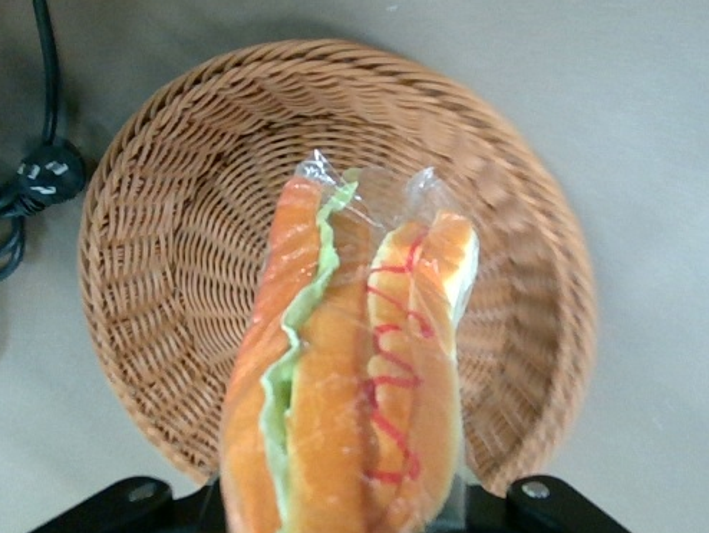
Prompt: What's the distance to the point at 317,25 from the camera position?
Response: 0.31 m

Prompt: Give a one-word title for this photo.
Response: Hotdogs

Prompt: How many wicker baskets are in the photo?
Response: There is one wicker basket.

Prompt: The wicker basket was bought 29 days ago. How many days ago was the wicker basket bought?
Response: The wicker basket was bought 29 days ago.

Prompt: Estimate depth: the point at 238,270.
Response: 0.35 m

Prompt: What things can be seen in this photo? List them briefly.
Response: Wicker basket, wrapped hot dog buns, black cable, gripper

